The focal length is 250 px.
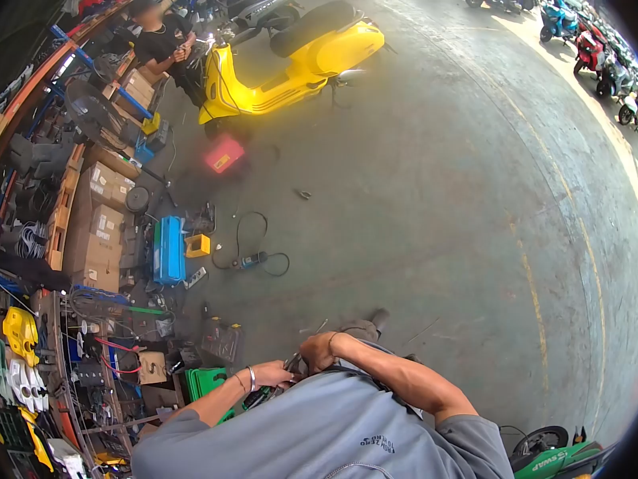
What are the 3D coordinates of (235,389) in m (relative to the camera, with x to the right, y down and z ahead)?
(-0.161, 0.300, 0.404)

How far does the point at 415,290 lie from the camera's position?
55.91 inches

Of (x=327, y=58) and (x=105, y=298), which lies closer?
(x=105, y=298)

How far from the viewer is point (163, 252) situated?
175.1 cm

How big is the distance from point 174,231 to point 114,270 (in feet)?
3.096

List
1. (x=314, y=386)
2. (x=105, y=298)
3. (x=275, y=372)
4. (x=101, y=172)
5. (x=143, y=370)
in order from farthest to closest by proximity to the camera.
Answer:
1. (x=101, y=172)
2. (x=143, y=370)
3. (x=105, y=298)
4. (x=275, y=372)
5. (x=314, y=386)

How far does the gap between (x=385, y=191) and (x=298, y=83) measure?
1.032 metres

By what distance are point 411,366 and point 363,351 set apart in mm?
93

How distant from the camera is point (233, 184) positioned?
6.195ft

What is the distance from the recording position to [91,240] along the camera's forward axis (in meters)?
1.593

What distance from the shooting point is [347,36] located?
1.210 m

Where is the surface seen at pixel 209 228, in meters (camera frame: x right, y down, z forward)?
(-0.871, -0.085, 1.828)

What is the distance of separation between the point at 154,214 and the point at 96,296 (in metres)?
1.266

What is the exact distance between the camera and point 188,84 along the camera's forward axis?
50.70 inches

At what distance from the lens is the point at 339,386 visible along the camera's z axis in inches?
13.41

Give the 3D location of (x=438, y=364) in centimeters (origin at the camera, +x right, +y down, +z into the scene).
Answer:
(75.9, 77.2, 126.1)

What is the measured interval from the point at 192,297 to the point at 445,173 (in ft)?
7.161

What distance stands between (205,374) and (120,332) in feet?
3.128

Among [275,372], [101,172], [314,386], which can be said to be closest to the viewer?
[314,386]

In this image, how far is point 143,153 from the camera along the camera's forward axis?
2355 millimetres

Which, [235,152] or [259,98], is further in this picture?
[235,152]

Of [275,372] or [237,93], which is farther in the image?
[237,93]

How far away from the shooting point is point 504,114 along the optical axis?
158.8 cm
